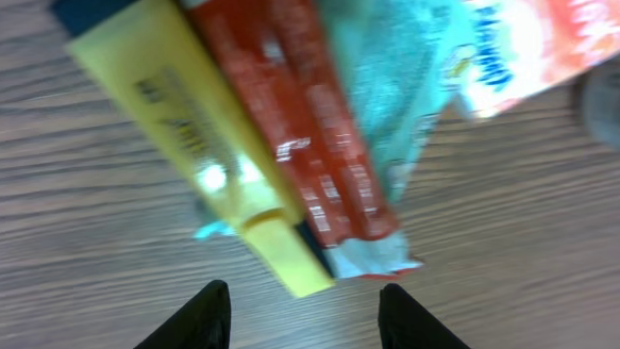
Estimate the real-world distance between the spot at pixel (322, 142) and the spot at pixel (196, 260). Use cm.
10.6 cm
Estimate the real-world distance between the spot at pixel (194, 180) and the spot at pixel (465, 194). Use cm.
13.0 cm
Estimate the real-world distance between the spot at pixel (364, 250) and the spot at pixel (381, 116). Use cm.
4.6 cm
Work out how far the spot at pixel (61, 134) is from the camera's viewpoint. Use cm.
12.5 cm
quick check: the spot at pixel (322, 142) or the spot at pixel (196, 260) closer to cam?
the spot at pixel (322, 142)
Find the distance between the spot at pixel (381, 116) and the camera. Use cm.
10.4 cm
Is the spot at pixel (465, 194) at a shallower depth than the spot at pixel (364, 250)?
no
